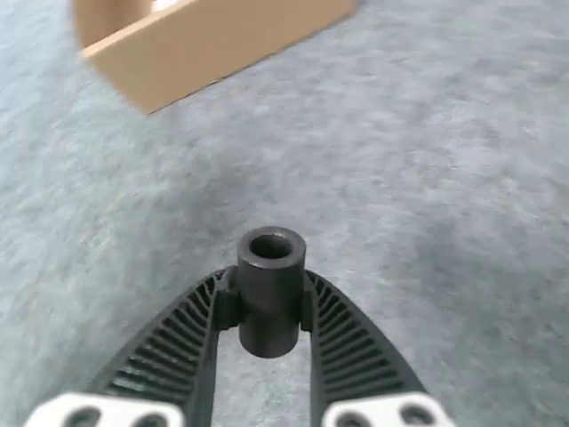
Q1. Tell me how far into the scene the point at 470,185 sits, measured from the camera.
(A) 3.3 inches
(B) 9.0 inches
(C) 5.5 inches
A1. B

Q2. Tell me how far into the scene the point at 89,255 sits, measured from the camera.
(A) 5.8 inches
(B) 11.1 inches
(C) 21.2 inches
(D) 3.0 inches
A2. B

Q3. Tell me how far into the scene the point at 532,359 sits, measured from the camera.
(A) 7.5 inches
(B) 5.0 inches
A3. A

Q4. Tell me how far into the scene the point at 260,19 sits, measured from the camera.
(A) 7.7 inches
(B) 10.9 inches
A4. B

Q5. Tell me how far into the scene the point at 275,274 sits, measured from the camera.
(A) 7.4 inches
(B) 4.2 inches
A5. B

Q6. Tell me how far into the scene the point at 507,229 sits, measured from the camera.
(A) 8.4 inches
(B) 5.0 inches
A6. A

